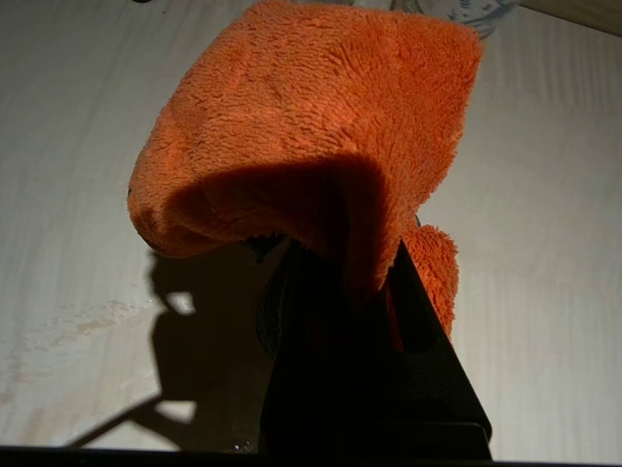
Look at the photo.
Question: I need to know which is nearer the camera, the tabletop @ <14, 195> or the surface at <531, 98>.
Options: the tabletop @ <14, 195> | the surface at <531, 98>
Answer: the tabletop @ <14, 195>

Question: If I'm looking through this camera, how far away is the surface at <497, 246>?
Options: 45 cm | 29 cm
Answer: 29 cm

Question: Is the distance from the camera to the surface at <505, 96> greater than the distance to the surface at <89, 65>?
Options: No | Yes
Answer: Yes

